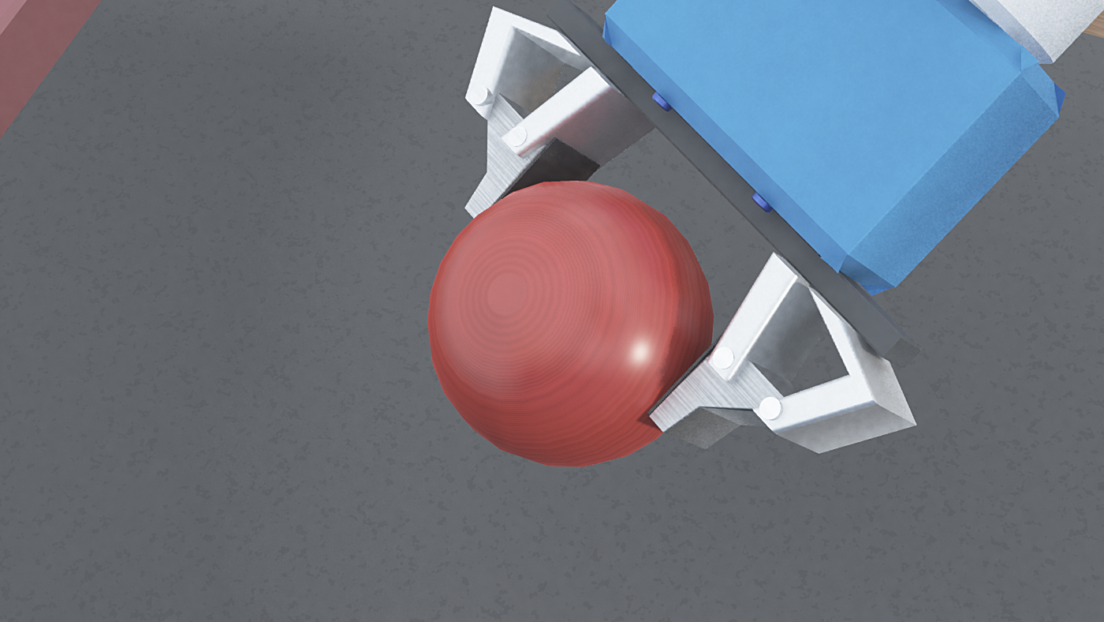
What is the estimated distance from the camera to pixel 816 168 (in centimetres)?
42.7

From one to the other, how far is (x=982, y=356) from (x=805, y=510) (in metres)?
0.071

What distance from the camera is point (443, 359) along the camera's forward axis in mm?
445

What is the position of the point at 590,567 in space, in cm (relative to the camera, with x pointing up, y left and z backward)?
(-6.5, -1.0, -53.6)

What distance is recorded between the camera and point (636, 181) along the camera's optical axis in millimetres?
613

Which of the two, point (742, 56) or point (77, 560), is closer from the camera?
point (742, 56)

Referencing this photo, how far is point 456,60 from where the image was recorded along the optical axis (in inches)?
25.28

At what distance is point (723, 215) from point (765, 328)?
0.595 ft

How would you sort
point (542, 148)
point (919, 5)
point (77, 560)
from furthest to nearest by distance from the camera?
point (77, 560)
point (542, 148)
point (919, 5)

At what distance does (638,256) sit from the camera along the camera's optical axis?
0.433 m

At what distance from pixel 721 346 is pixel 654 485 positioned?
0.420 feet

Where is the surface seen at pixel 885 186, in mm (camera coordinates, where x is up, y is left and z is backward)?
(25, -66, -419)

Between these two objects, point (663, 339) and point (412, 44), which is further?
point (412, 44)

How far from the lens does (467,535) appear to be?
1.778 feet

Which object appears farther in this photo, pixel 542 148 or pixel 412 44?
pixel 412 44

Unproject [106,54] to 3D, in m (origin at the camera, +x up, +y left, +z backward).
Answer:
(0.078, 0.136, -0.644)

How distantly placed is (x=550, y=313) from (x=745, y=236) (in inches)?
7.19

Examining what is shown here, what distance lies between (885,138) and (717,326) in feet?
0.546

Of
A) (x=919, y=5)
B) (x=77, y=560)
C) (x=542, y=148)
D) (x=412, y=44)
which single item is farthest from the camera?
(x=412, y=44)

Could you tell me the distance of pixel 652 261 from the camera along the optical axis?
435 millimetres

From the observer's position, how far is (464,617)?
528 millimetres

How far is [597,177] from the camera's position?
24.18 inches
